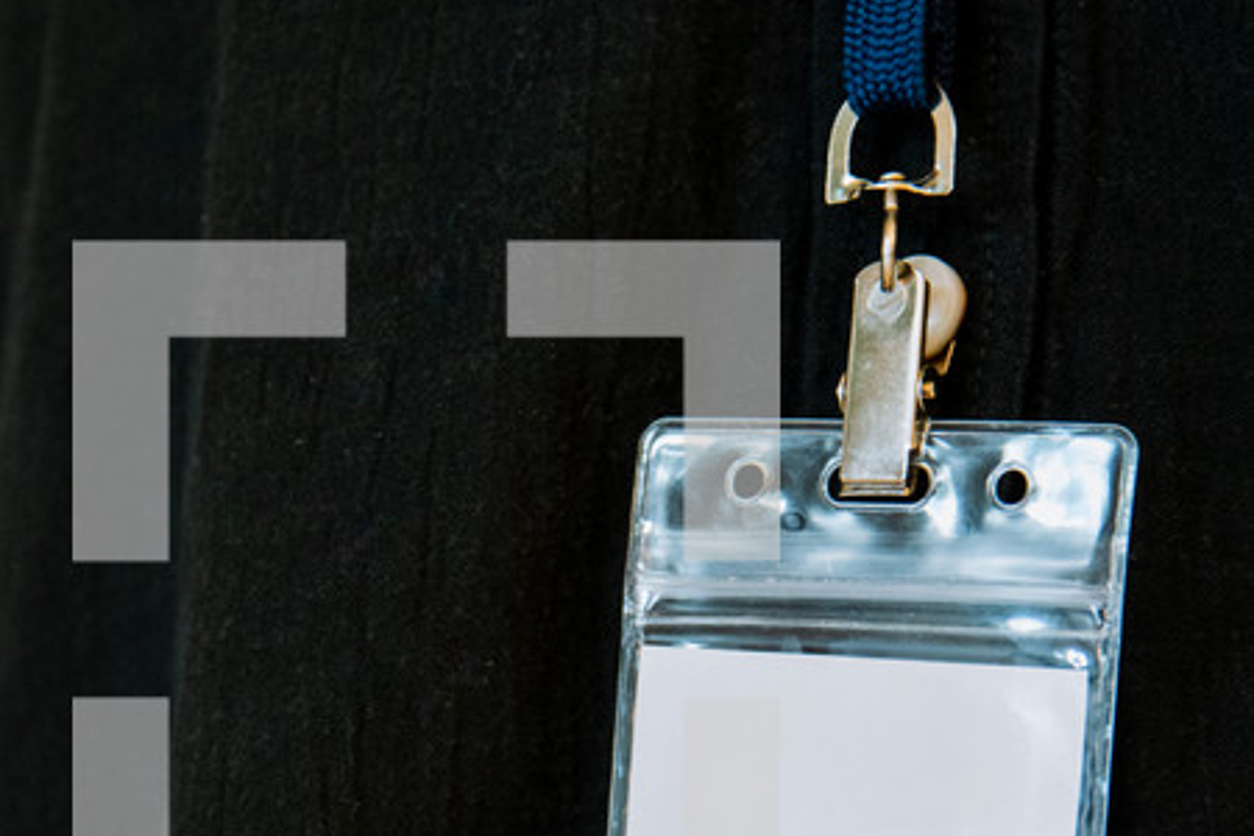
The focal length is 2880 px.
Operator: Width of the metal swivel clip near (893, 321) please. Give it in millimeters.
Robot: 13
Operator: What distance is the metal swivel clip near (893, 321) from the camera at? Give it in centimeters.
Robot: 34.9
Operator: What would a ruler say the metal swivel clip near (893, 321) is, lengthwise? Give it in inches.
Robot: 1.9
